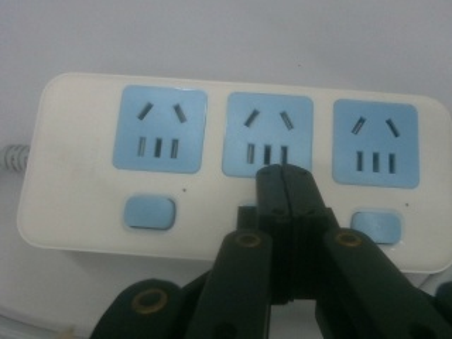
Operator: Next: overall length of the blue button at (149, 213).
[1] 0.2in [2] 0.3in [3] 0.7in
Robot: 3
Operator: What's the actual width across the blue button at (149, 213)?
[1] 0.9in [2] 0.4in
Robot: 2
Operator: Report the depth value at the blue button at (149, 213).
[1] 2.9in [2] 4.2in [3] 2.0in
Robot: 2
